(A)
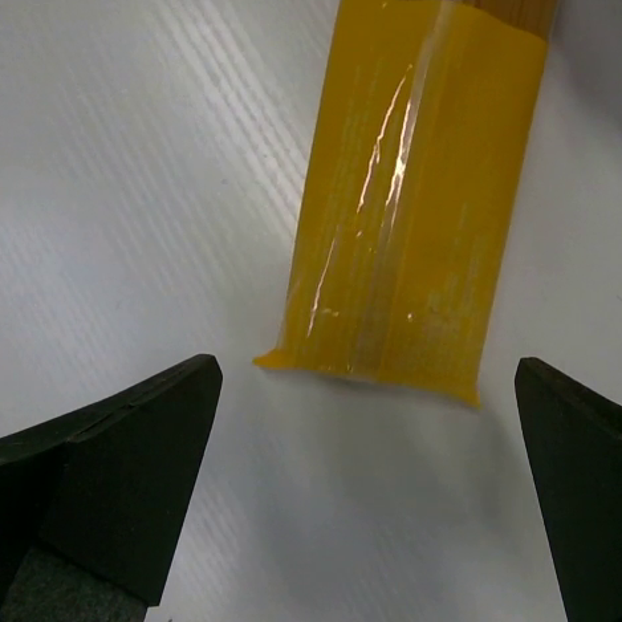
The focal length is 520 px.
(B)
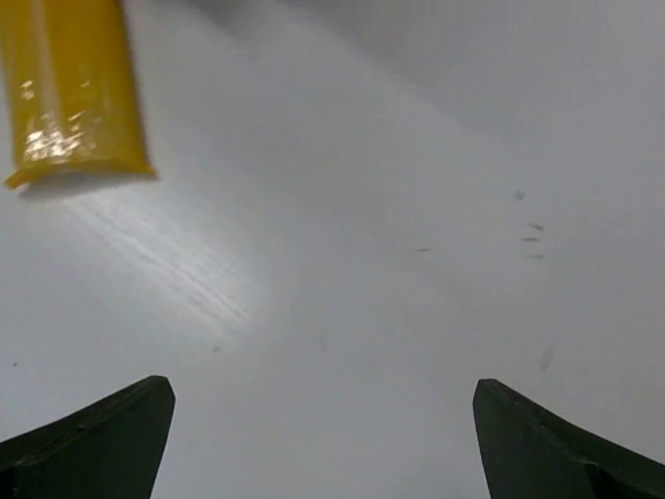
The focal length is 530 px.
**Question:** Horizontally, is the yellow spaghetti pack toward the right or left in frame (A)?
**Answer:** right

